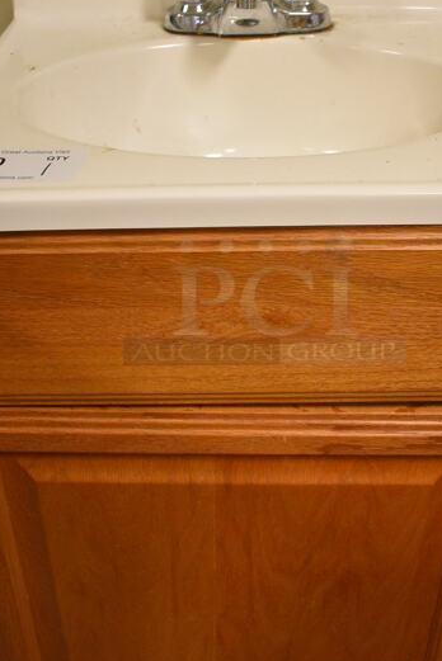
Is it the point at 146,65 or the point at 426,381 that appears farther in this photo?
the point at 146,65

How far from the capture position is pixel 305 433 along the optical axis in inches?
25.7

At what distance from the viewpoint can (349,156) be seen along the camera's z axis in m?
0.60

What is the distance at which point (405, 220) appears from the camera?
1.82 ft

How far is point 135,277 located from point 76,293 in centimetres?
4

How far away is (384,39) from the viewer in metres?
0.82

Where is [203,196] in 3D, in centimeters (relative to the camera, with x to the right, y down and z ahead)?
(-1, -9, 55)

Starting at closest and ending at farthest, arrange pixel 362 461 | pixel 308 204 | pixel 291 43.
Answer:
pixel 308 204
pixel 362 461
pixel 291 43

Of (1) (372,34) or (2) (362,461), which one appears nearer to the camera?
(2) (362,461)

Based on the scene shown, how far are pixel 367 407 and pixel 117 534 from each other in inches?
9.7

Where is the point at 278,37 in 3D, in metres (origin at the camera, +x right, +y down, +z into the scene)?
(0.06, -0.29, 0.82)

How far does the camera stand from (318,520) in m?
0.71

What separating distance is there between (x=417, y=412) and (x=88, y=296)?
10.5 inches

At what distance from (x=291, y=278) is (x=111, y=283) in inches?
5.0

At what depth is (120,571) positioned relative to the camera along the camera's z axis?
0.76 m

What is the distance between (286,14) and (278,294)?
0.37m

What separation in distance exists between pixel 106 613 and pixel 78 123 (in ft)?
1.48

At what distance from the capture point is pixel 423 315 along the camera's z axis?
1.95ft

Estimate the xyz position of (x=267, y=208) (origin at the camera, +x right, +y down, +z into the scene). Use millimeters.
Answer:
(31, -81, 550)

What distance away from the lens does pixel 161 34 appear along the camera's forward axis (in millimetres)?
842

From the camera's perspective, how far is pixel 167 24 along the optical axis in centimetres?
85

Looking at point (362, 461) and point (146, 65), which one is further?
point (146, 65)

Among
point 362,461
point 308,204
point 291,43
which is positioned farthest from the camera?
point 291,43
